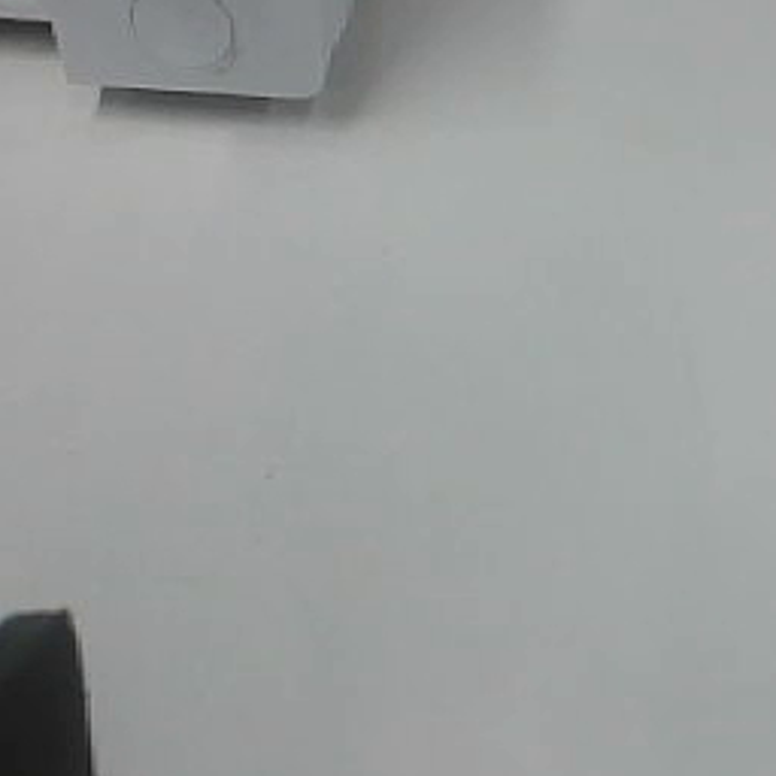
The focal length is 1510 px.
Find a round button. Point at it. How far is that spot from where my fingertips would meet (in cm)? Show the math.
Where the fingertips would meet: at (481, 694), depth ≈ 12.0 cm
Round button: at (186, 25), depth ≈ 51.2 cm
Forward = object depth - fingertip depth = 51.2 - 12.0 = 39.2 cm
Right of the fingertips ≈ -9.9 cm
Down from the fingertips ≈ -12.4 cm
Straight-line distance = √(forward² + right² + down²) = √(39.2² + (-9.9)² + (-12.4)²) = 42.3 cm
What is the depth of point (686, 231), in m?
0.513
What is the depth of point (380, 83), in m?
0.566
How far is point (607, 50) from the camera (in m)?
0.582
